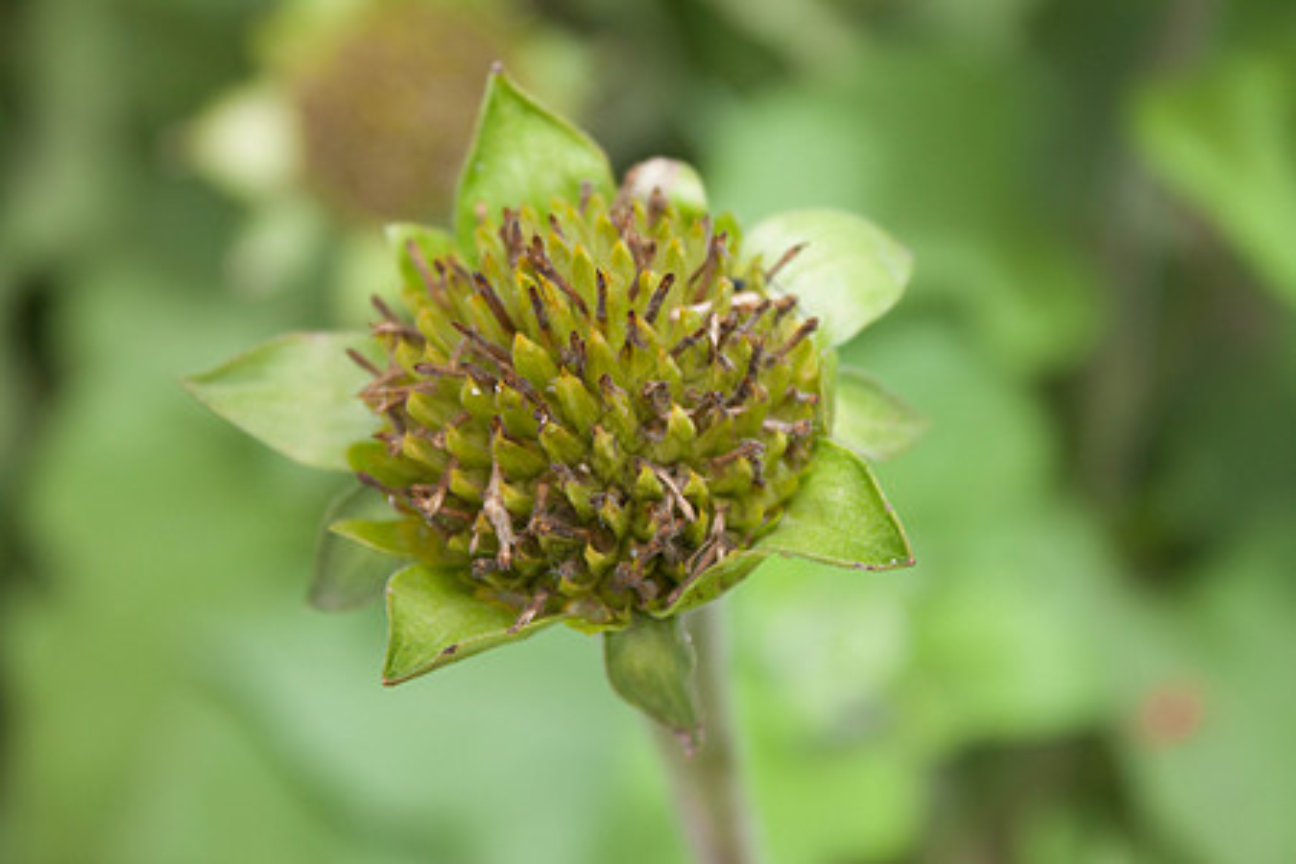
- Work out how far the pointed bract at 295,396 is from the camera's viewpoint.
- About 131 mm from the camera.
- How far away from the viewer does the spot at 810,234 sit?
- It's 131 mm away.
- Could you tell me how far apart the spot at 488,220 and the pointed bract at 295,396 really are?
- The distance is about 15 mm.
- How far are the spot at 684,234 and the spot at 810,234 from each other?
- Close to 7 mm.
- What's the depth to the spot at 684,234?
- The camera is 131 mm from the spot at 684,234.
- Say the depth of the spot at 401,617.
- The camera is 117 mm from the spot at 401,617.
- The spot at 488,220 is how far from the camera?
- Around 131 mm.
